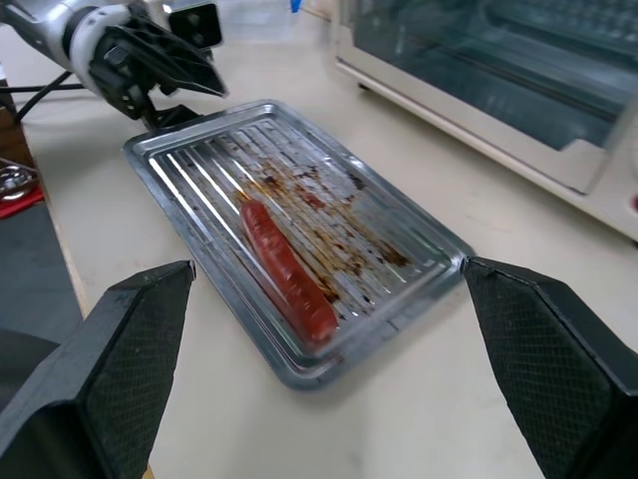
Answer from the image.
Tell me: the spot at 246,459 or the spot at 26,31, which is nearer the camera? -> the spot at 246,459
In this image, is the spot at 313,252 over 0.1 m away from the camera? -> yes
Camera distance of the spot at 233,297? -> 0.219 m
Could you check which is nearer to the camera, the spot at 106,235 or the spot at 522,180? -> the spot at 106,235
